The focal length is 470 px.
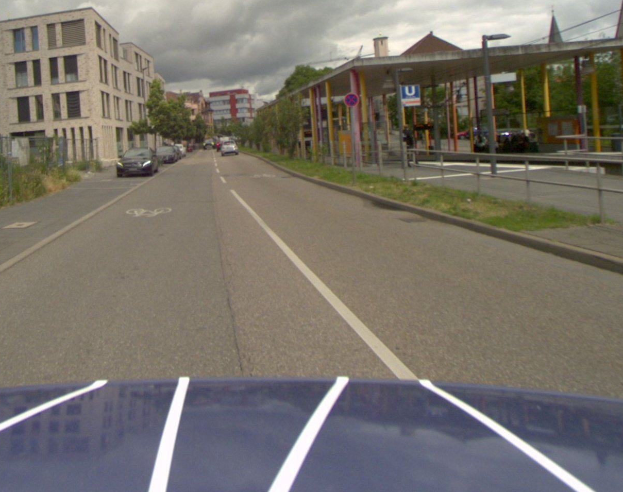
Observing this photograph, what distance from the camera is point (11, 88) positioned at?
37.3m

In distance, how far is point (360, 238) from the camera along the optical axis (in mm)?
8727

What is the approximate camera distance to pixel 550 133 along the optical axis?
31.3 meters

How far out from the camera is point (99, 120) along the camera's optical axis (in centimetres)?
3835

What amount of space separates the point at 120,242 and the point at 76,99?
123 feet

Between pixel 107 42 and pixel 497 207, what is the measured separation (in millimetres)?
43042

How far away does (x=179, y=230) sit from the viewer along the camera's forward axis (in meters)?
9.42

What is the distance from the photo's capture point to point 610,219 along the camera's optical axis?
9205mm

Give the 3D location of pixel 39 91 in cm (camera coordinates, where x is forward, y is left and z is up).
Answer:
(3756, 2507, 1371)

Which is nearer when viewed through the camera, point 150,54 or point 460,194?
point 460,194

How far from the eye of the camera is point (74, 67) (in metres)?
37.4

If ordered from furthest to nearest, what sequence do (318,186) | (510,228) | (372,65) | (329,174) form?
(372,65), (329,174), (318,186), (510,228)

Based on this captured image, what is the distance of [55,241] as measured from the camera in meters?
7.68

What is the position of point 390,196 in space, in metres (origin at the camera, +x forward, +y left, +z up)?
(13.39, -1.91, 1.37)

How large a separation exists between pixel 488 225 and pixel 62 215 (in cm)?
901

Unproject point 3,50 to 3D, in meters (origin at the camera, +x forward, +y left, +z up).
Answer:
(36.50, 28.91, 17.88)

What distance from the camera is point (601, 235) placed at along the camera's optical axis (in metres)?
8.00

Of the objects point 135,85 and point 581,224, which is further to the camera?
point 135,85

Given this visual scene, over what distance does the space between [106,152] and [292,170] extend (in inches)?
1014

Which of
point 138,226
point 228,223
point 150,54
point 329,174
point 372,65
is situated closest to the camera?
point 138,226

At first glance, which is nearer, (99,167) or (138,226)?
(138,226)

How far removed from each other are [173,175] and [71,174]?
4911 mm

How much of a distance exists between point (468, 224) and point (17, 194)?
36.8 feet
